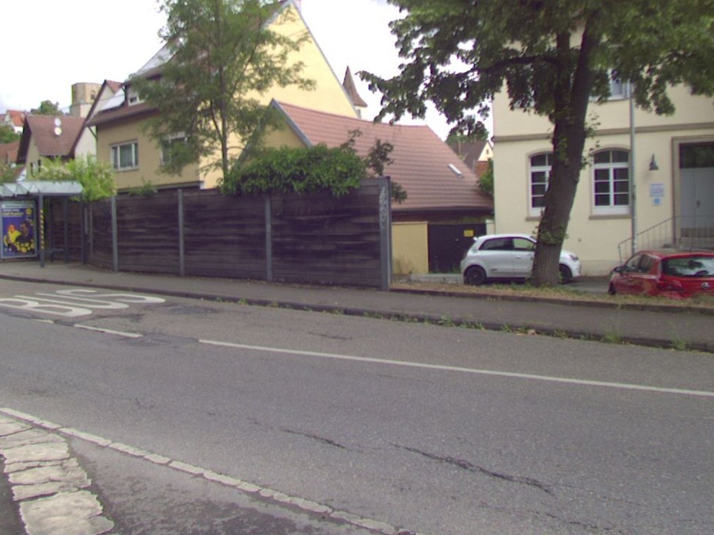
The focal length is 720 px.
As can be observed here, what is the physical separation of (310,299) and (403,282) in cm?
223

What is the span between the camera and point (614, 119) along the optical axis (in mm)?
24496

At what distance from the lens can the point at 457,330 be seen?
9965mm

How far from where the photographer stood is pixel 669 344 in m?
8.64

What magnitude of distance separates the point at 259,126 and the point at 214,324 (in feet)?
23.3

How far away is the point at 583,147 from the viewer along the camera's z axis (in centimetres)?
1362

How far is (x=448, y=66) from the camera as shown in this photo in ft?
51.5

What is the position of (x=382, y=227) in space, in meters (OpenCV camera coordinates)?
(0.45, -0.73, 13.44)

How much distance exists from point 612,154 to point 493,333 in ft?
68.0

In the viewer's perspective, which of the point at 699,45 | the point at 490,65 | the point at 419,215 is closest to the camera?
the point at 699,45

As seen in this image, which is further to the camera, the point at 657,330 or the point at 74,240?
the point at 74,240

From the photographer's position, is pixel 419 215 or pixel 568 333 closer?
pixel 568 333

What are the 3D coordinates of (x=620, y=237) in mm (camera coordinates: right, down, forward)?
(8474, -974, 24787)

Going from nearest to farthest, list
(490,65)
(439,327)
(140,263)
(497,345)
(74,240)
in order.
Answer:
(497,345) → (439,327) → (490,65) → (140,263) → (74,240)

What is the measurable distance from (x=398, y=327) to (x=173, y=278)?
28.9 feet

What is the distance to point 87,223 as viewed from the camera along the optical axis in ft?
73.5

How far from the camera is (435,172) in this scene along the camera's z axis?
1397 inches

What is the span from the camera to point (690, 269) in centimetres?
1452

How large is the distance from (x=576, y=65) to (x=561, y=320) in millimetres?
6797

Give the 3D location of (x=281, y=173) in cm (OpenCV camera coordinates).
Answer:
(-155, -186, 1449)

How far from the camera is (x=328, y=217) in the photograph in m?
14.3

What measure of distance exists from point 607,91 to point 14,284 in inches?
610
